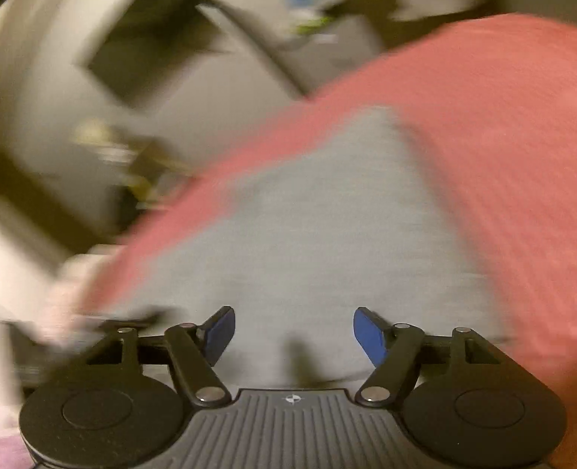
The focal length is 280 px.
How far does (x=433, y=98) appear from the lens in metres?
0.277

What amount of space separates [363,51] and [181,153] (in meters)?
1.482

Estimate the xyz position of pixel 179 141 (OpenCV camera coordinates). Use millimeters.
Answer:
(-807, -696, 1918)

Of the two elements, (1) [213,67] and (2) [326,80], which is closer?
(2) [326,80]

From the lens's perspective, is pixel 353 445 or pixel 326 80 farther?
pixel 326 80

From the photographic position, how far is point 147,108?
67.74 inches

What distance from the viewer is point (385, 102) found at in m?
0.337

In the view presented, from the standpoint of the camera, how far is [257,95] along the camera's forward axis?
1692 millimetres

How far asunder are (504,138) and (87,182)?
9.490 ft

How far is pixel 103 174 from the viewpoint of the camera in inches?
81.92

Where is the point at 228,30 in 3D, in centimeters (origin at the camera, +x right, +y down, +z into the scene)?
(-31.5, -107.3, 116.7)

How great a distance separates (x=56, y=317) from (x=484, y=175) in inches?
36.30

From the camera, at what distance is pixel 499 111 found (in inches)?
7.89

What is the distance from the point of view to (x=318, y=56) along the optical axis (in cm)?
113.9

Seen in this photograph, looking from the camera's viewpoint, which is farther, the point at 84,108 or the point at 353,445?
the point at 84,108

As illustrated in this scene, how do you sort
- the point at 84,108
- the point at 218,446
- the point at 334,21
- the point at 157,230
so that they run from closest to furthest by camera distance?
the point at 218,446 → the point at 157,230 → the point at 334,21 → the point at 84,108

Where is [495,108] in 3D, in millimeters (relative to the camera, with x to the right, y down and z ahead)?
(207, -131, 206)

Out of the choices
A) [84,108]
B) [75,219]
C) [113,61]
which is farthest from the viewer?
[75,219]

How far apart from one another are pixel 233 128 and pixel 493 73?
71.94 inches

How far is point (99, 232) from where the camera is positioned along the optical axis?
257.5 cm

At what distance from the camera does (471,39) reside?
302 mm

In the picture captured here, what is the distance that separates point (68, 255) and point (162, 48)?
258.1 centimetres

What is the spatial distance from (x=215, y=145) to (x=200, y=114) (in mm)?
265
